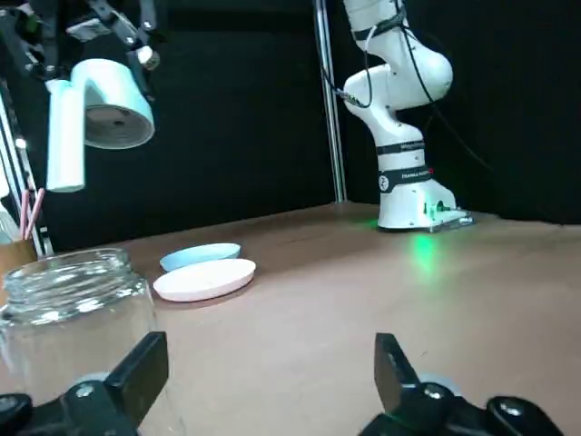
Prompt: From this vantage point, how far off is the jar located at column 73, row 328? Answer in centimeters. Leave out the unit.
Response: 16.0

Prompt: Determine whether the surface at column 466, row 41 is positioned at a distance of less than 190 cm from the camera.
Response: yes

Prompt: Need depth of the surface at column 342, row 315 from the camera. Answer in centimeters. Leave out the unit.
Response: 44.7

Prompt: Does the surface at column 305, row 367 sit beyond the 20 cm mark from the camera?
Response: yes

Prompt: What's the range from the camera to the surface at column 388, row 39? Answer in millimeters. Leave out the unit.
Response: 744

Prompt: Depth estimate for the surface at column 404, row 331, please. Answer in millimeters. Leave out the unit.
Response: 385

